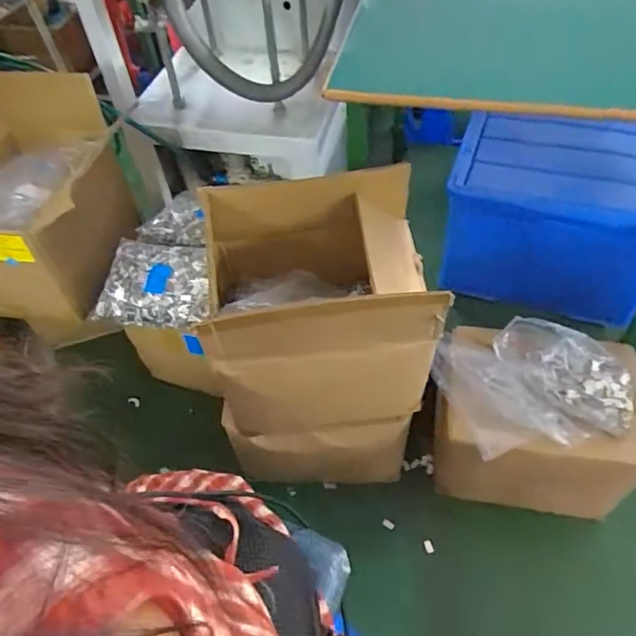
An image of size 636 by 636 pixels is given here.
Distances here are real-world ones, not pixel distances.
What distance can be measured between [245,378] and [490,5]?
95.7cm

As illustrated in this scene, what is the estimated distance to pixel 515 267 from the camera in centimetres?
110.3

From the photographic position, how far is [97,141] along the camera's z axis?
3.577ft

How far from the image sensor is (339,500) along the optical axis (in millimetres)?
1082

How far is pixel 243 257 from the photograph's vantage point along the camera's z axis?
933 millimetres

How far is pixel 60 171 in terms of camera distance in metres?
1.061

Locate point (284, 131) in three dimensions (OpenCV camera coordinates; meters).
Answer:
(-0.074, -0.419, 1.191)

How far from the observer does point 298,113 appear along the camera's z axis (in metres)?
1.230

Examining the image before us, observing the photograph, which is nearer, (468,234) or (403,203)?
(403,203)

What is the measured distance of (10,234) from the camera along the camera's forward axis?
3.020 feet

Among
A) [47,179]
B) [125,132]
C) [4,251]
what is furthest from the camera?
[125,132]

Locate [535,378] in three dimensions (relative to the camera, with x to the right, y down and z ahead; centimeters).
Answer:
(37.1, 10.3, 90.6)

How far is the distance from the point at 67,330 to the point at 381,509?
2.439 feet

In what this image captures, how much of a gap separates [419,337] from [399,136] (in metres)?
1.155

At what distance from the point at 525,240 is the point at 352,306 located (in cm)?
54.8

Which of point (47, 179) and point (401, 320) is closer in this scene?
point (401, 320)

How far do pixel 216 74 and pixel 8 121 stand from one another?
51.2 cm

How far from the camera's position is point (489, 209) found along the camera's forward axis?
1.013 metres

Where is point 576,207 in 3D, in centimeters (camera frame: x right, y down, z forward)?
(47.2, -20.2, 96.9)

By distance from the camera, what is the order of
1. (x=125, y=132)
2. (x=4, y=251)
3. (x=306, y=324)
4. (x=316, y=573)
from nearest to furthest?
(x=316, y=573)
(x=306, y=324)
(x=4, y=251)
(x=125, y=132)

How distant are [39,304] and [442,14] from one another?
1073mm

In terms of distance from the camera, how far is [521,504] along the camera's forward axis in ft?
3.309

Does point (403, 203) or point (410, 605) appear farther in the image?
point (410, 605)
